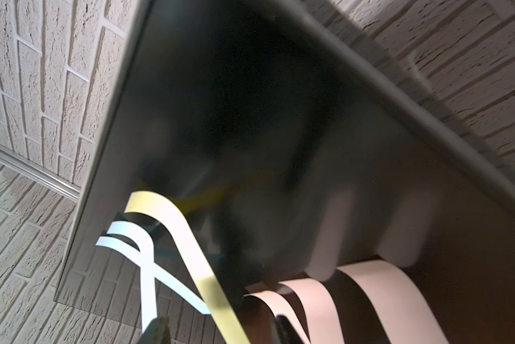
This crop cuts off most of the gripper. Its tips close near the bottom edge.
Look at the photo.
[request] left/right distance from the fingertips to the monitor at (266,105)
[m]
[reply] right 0.009 m
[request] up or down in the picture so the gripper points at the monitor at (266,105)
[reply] up
